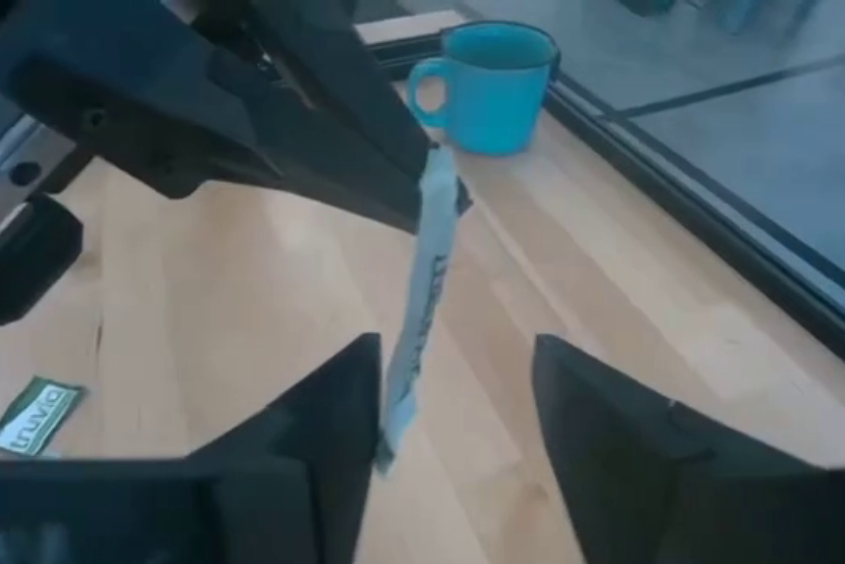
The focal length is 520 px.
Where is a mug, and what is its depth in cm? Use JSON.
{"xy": [490, 121], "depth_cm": 50.3}
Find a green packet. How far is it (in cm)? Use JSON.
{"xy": [48, 399], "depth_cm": 33.5}
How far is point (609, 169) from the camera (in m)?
0.516
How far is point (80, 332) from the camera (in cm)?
37.6
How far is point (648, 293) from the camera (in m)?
0.404
